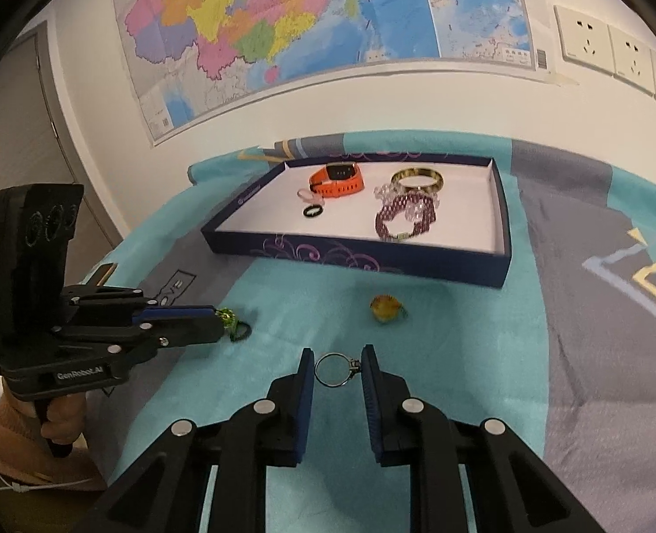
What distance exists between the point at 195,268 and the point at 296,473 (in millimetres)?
244

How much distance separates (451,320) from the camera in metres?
0.16

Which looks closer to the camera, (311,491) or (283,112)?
(311,491)

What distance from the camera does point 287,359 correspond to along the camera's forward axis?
0.545 feet

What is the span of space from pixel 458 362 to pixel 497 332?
0.113ft

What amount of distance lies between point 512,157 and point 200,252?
42.9 cm

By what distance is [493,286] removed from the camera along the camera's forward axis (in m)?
0.17

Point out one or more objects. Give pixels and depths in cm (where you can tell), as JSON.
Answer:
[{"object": "silver ring", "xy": [353, 364]}, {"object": "yellow ring", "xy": [385, 308]}, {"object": "dark blue tray", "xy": [356, 259], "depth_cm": 20.9}]

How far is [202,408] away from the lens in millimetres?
148

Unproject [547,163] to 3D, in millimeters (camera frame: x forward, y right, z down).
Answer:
(261, 298, -151)

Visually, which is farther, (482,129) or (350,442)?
(482,129)

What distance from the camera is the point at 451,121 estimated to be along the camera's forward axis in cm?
31.9

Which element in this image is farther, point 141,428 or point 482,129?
point 482,129

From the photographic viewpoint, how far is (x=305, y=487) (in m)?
0.10

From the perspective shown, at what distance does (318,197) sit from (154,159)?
2.334 feet

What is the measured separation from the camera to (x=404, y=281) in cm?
19.3

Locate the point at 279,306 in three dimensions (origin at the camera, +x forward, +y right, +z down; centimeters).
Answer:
(20.5, -3.7, 3.1)

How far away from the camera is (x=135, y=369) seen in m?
0.19
